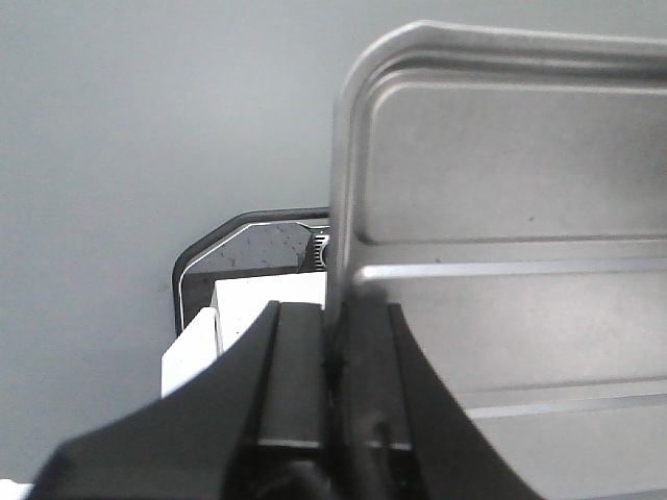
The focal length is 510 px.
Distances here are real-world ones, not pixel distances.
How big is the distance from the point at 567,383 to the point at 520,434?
3.1 centimetres

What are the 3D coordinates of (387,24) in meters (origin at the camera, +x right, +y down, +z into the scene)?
(0.163, -0.508, 1.290)

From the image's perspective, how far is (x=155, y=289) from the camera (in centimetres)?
108.7

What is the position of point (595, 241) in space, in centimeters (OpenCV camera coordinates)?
(6.8, 0.3, 12.8)

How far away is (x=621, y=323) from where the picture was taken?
137 mm

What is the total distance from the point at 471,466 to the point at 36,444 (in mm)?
1438

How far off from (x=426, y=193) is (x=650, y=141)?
0.066 metres

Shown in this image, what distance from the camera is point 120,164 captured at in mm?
913

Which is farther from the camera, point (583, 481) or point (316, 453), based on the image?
point (583, 481)

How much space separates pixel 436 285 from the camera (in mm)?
123

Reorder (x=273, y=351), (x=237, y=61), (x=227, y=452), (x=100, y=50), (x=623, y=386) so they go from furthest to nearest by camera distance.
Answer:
(x=100, y=50)
(x=237, y=61)
(x=623, y=386)
(x=273, y=351)
(x=227, y=452)

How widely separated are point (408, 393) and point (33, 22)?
4.590 ft

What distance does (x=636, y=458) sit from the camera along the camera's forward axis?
0.177 meters

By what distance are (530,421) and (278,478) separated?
3.98 inches

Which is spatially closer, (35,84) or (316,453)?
(316,453)

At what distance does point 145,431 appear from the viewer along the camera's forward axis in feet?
0.232

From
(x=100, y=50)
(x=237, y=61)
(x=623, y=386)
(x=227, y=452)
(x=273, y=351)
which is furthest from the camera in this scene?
(x=100, y=50)

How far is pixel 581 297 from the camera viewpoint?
13.1cm

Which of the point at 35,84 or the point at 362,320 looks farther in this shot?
the point at 35,84

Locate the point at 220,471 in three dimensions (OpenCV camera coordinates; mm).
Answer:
(-13, 30, 65)

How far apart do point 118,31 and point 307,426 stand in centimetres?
118.2

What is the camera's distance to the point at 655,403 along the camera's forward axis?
6.22 inches

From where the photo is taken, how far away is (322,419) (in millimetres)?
90
